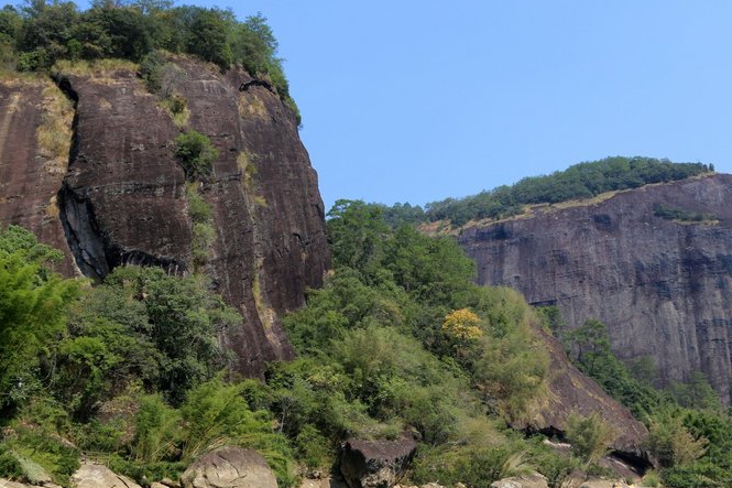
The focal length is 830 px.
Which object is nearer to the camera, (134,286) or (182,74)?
(134,286)

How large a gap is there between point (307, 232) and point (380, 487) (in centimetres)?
2048

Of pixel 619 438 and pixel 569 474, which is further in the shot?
pixel 619 438

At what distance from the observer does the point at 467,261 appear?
5720 cm

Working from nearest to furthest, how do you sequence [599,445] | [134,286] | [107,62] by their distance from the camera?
[134,286], [107,62], [599,445]

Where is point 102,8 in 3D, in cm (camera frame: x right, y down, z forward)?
(-1324, -1186, 4161)

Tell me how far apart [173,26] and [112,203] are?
1389 centimetres

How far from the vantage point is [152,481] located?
25202 mm

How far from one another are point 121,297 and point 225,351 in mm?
4910

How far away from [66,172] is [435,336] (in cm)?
2242

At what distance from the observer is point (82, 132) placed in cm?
3656

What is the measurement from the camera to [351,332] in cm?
3915

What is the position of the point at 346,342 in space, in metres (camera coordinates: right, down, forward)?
(-0.89, 4.38, 37.28)

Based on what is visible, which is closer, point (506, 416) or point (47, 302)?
point (47, 302)

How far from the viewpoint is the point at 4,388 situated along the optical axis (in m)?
23.5

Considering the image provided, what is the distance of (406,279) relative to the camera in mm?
53246

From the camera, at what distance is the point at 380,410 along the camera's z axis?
117 feet

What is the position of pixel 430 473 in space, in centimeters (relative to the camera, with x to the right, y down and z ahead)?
(266, 938, 3425)

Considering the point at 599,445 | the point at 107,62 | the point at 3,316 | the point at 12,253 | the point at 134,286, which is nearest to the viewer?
the point at 3,316

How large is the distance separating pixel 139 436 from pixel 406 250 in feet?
99.4

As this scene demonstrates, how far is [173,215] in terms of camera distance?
35240 millimetres

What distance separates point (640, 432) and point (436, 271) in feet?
66.7

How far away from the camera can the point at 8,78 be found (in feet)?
128
